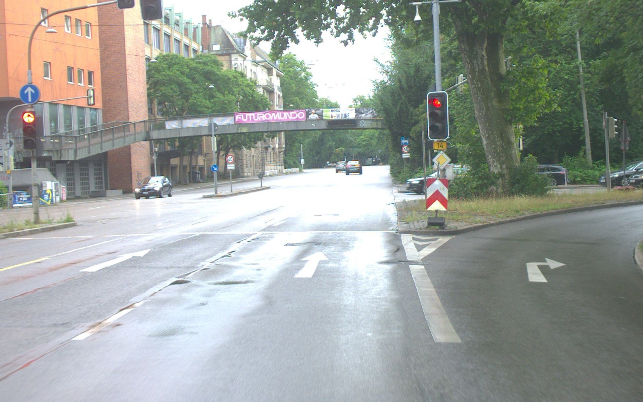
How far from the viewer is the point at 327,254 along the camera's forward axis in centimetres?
2071

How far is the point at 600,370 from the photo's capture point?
8.83 m

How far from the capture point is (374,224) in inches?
1203

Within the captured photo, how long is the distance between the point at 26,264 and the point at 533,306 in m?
9.39

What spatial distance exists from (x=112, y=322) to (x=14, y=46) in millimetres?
71447

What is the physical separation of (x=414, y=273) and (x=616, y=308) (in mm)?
4572

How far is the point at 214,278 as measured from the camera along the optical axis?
641 inches

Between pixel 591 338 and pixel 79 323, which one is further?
pixel 79 323

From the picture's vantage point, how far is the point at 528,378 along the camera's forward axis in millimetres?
8453

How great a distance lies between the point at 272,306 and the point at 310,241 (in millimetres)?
10615

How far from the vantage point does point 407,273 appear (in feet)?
54.7

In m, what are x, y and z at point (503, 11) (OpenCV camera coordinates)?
(7.29, -7.27, 45.43)

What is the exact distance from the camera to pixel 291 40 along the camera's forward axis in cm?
4028

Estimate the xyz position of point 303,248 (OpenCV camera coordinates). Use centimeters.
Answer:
(-31, 98, 2192)

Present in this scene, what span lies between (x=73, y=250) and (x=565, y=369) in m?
15.1

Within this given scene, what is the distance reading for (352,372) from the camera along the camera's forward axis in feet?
28.5

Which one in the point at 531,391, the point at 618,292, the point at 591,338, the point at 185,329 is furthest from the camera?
the point at 618,292

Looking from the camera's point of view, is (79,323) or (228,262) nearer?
(79,323)

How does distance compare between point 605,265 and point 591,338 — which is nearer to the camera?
point 591,338

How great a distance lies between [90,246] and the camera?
23381 mm

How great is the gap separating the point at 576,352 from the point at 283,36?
31.1m

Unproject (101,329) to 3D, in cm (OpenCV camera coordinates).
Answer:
(-209, 126, 1103)

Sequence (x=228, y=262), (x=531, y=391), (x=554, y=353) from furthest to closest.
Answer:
(x=228, y=262), (x=554, y=353), (x=531, y=391)
